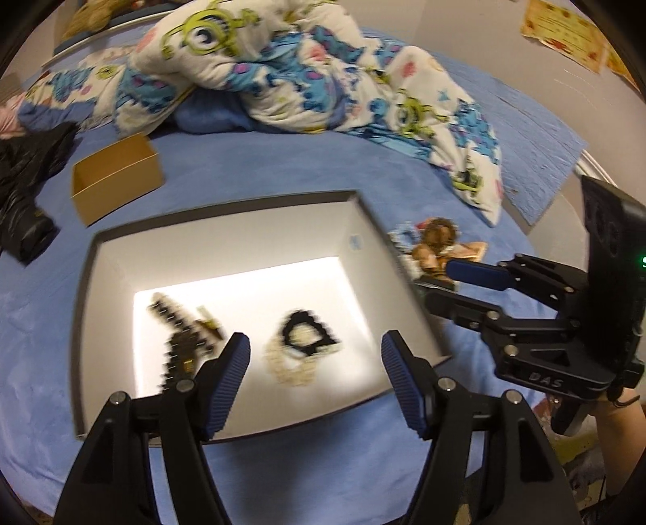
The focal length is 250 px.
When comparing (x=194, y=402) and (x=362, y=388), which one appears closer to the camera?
(x=194, y=402)

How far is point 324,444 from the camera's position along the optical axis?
22.2 centimetres

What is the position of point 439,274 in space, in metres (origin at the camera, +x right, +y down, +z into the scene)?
(0.189, 0.007, 0.350)

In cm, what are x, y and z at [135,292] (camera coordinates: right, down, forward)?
(-25.0, 3.0, 27.6)

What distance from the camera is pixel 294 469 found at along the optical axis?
19.9cm

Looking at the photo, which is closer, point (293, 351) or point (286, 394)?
point (286, 394)

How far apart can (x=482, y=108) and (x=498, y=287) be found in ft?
3.244

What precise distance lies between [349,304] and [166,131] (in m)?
0.732

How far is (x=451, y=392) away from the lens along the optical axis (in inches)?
2.53

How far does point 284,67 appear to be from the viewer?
515mm

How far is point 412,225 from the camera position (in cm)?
42.6

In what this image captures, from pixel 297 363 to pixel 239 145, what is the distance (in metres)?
0.536

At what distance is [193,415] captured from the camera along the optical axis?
61mm

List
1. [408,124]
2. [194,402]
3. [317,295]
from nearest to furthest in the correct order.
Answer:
[194,402] → [317,295] → [408,124]

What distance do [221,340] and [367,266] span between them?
186 millimetres

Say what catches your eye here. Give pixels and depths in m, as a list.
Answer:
- black-and-cream scrunchie [301, 343]: 0.271 m
- small brown cardboard box [117, 182]: 0.335 m
- brown fuzzy hair clip [180, 347]: 0.222 m

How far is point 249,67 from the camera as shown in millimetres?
429

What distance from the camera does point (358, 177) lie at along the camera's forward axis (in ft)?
1.719
